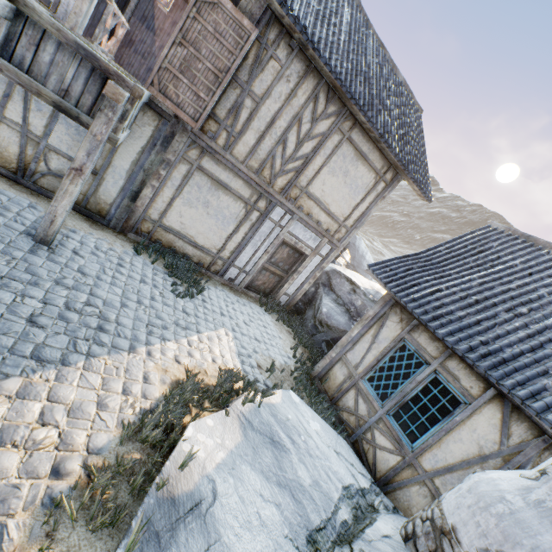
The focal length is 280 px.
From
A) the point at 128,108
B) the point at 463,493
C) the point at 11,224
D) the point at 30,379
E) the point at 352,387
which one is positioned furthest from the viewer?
the point at 352,387

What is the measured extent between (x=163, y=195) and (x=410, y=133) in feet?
25.7

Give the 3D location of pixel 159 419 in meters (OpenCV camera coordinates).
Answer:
(-1.40, 1.72, 3.30)

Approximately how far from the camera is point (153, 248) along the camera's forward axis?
7.07 metres

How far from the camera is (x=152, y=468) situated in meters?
2.98

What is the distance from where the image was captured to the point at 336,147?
24.2ft

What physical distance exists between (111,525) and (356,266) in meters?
35.8

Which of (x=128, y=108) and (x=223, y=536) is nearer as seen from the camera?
(x=223, y=536)

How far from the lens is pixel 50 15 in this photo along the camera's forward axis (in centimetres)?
451

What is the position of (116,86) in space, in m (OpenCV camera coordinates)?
(-2.17, -2.57, 3.75)

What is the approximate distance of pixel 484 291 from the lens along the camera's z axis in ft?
18.5

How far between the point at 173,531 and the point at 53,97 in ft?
17.8

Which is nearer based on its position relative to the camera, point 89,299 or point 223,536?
point 223,536

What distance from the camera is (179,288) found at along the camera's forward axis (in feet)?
21.4

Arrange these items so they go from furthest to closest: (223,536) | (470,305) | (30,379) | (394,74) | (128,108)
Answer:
(394,74), (470,305), (128,108), (30,379), (223,536)

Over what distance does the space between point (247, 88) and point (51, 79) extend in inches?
143

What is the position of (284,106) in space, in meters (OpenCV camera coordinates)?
(0.19, -3.99, 6.49)

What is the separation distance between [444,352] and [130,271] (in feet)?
21.0

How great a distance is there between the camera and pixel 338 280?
1028 cm

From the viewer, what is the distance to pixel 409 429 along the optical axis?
5.07m

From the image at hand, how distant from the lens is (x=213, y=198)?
7.11 metres

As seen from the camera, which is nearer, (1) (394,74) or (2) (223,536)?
(2) (223,536)

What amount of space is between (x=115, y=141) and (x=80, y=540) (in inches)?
190
